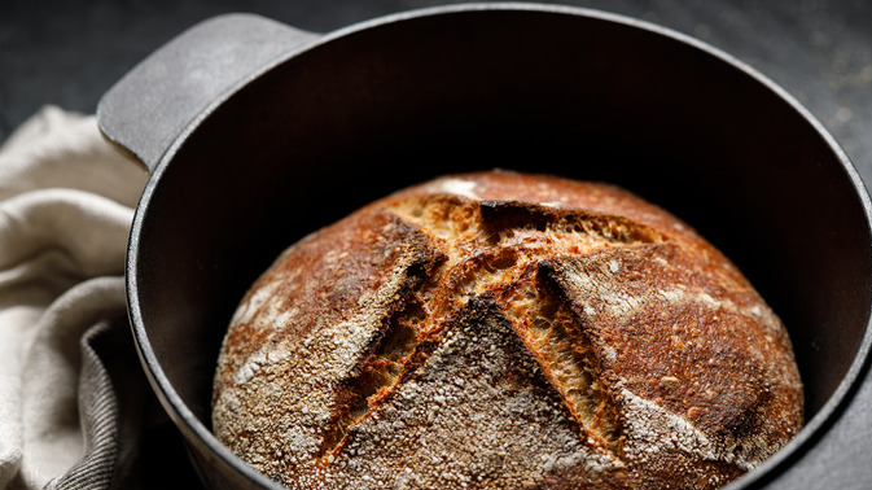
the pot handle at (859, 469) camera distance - 437 mm.
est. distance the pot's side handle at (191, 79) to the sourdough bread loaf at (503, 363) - 171 mm.
